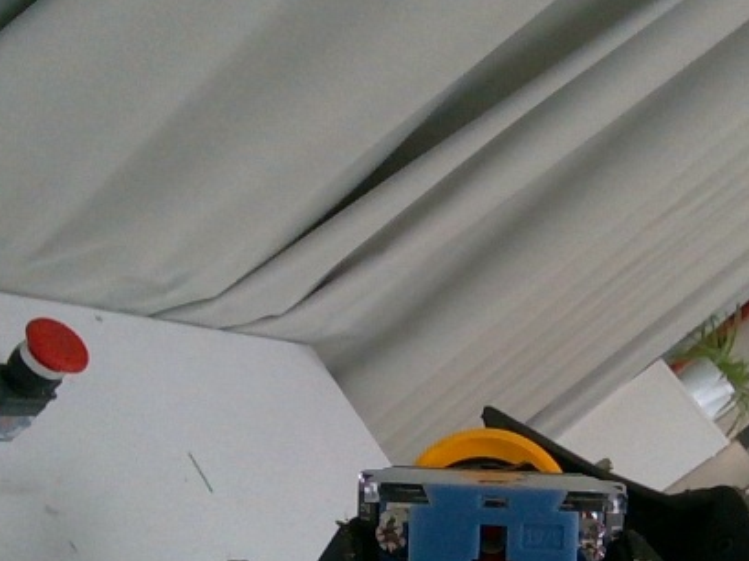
| the red-capped button at (59, 351) real width | 1.5 inches. |
| the red-capped button at (59, 351) range from camera | 15.6 inches. |
